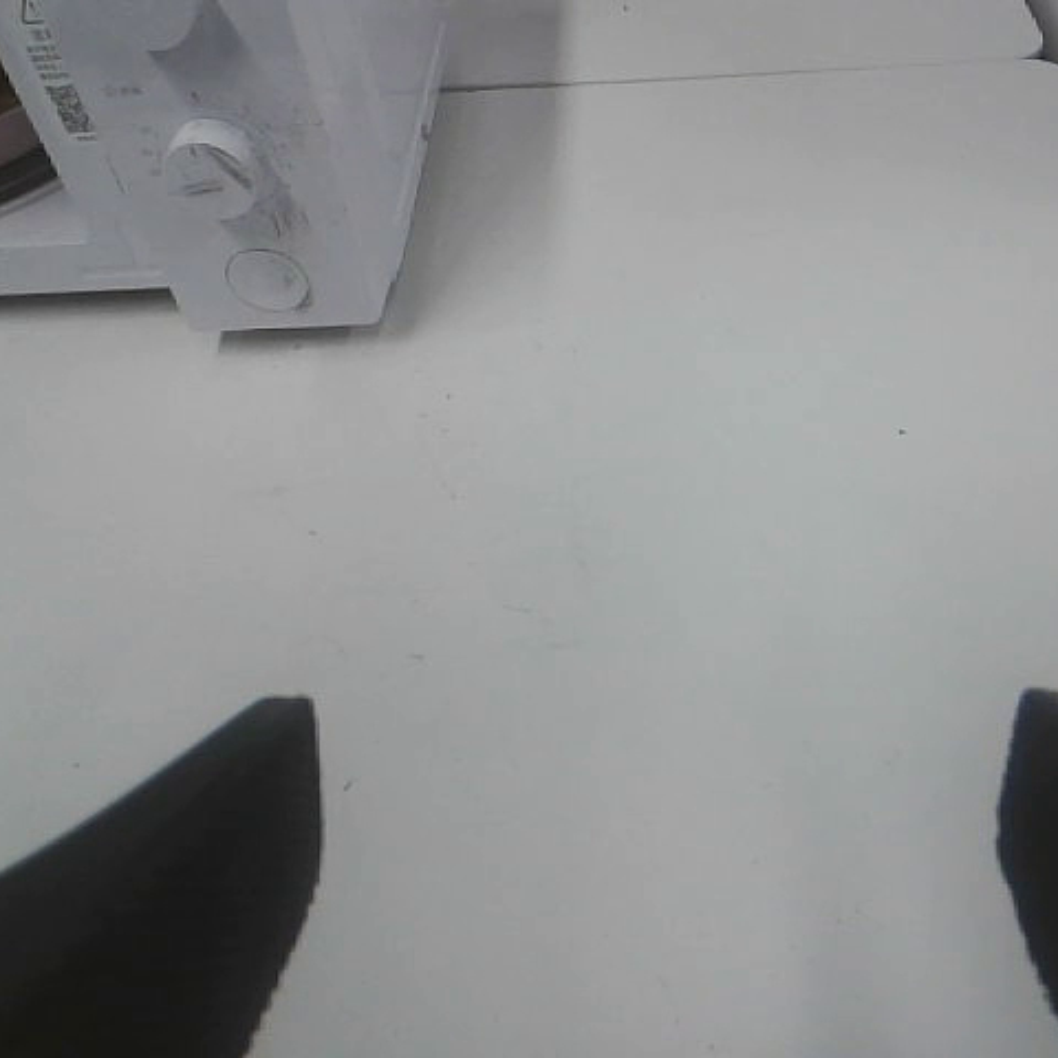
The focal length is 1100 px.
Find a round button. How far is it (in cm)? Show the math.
Position in the image: (263, 276)
Opposite edges: (228, 281), (307, 281)
Span in the image = 307 - 228 = 79 px
Physical span ≈ 3.6 cm
Distance from the camera = focal length · physical span / span in the image = 1100 · 3.6 / 79 = 50.1 cm
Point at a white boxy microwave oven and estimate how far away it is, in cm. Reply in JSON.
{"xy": [331, 135], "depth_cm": 45.7}
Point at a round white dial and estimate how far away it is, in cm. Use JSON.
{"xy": [214, 166], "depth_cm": 44.2}
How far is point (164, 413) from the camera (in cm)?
51.7
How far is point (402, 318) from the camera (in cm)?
55.4
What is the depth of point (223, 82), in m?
0.433
